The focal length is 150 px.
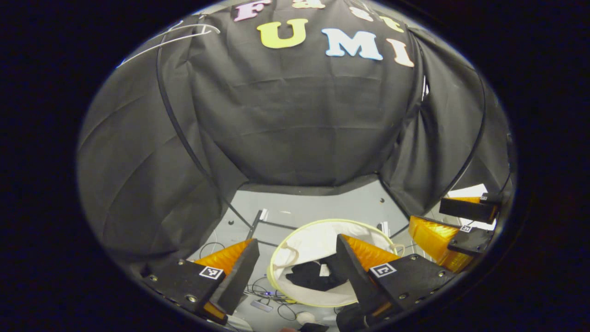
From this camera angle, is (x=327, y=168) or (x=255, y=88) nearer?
(x=255, y=88)

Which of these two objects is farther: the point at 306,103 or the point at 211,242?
the point at 211,242

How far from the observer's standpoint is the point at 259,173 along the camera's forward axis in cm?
114.2

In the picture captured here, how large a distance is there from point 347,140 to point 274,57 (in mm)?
752

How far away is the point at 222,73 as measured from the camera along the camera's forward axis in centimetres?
63.5

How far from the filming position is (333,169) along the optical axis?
1.088m

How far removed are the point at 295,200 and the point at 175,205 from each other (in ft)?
2.908

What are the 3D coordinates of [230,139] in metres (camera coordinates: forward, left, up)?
(0.927, 0.445, 0.222)

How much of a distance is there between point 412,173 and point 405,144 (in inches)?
9.99

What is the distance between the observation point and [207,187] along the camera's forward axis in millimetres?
925

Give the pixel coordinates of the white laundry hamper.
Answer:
(318, 228)

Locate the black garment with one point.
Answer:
(312, 275)

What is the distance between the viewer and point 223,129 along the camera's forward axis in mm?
876

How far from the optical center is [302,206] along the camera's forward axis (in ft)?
3.525

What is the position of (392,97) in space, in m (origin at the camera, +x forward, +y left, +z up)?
(0.691, -0.625, 0.519)

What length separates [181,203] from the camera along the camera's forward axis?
73.8 cm

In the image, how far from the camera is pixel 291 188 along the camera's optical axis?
1.185 m

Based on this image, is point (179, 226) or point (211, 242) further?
point (211, 242)

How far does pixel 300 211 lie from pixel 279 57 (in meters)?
1.160
